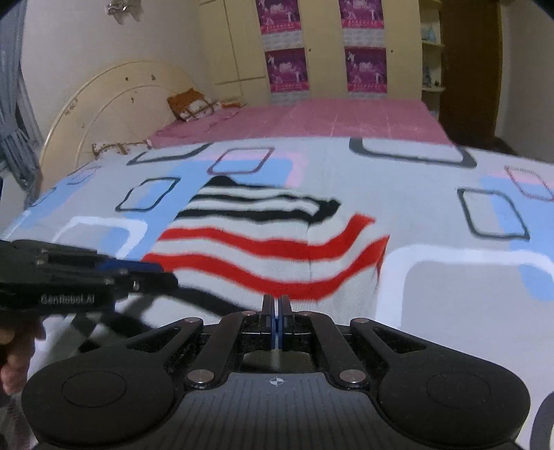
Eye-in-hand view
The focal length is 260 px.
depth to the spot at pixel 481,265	21.4 cm
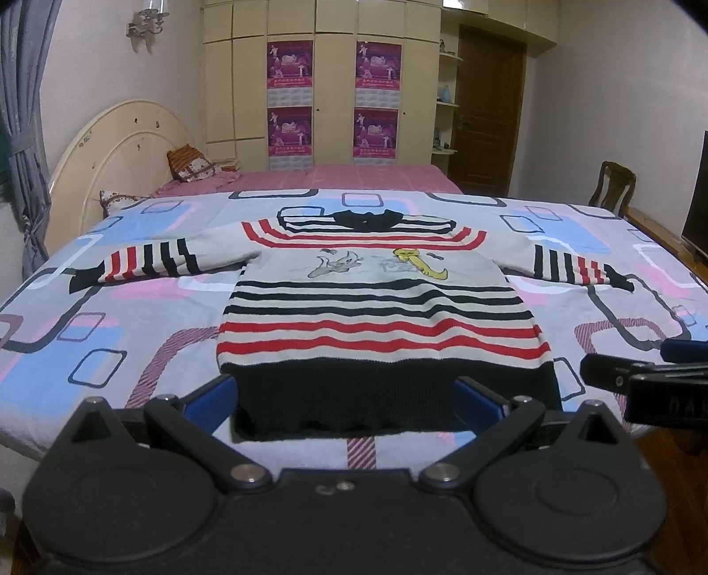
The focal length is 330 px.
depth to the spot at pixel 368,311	41.5 cm
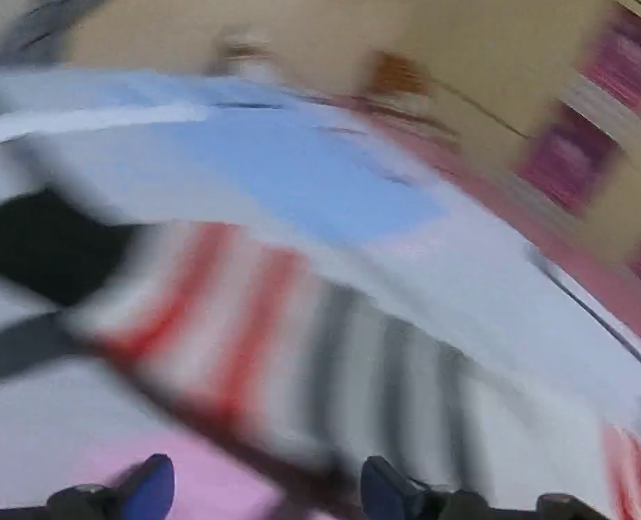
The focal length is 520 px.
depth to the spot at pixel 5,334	16.0 cm
